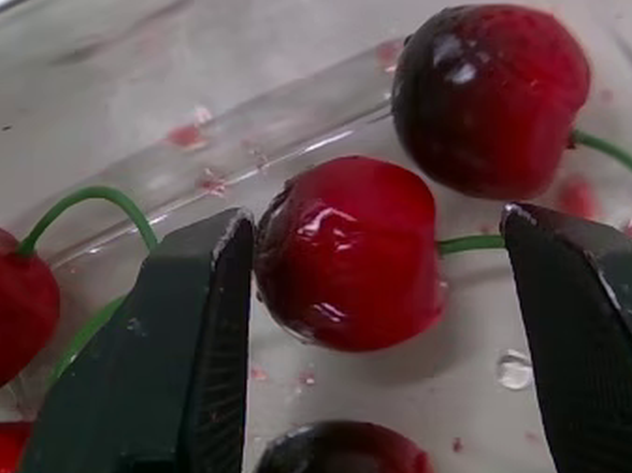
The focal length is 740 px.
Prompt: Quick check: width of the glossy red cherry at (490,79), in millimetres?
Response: It measures about 30 mm.

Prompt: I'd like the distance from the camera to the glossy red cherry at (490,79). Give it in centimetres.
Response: 11.2 cm or so.

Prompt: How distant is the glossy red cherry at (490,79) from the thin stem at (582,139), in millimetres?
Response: I'd say 27 mm.

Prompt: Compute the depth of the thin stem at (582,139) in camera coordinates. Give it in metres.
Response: 0.129 m from the camera.

